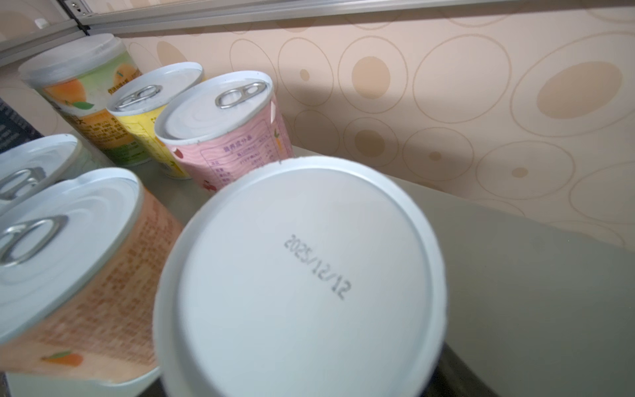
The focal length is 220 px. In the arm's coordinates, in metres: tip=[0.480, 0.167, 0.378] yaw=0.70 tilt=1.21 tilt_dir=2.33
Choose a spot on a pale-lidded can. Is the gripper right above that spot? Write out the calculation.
Pale-lidded can: pixel (221, 128)
Where the gripper would land: (315, 322)
Error right in the picture ≈ -0.040 m
Error up in the picture ≈ 0.074 m
Picture right, in the arm's axes = (cos(yaw), sin(yaw)) = (cos(0.70), sin(0.70)) = (0.765, 0.644)
Picture up, in the arm's axes = (-sin(yaw), cos(yaw)) = (-0.644, 0.765)
Move = error right · picture right + error up · picture up = -0.040 · (0.765, 0.644) + 0.074 · (-0.644, 0.765) = (-0.078, 0.031) m
Goal = tip + move = (0.480, 0.167) + (-0.078, 0.031) = (0.402, 0.198) m
Length of the move = √((-0.078)² + 0.031²) = 0.084 m
Lined up (within 0.02 m)? 0.084 ≥ 0.02, so no
